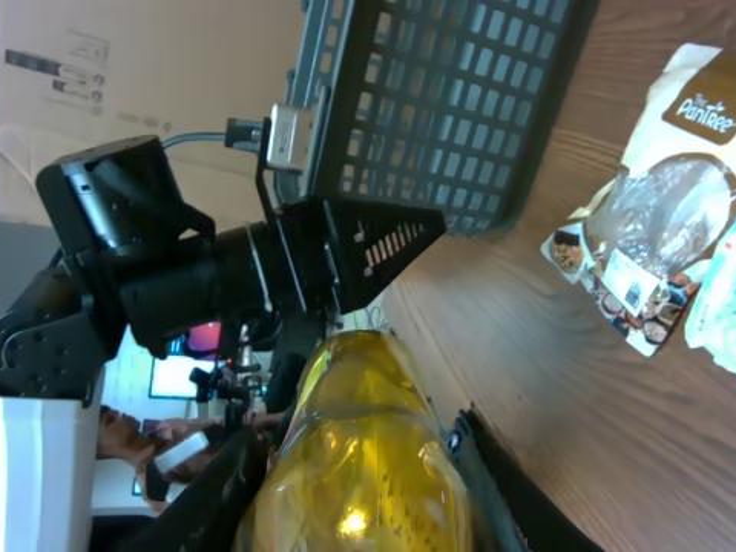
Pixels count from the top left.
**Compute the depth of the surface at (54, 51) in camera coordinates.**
72.4 centimetres

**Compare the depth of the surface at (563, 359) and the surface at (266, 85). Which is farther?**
The surface at (266, 85)

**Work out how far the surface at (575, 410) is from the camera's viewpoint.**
48.6 centimetres

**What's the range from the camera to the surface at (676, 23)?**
43.3 centimetres

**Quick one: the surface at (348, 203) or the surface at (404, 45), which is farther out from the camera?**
The surface at (404, 45)

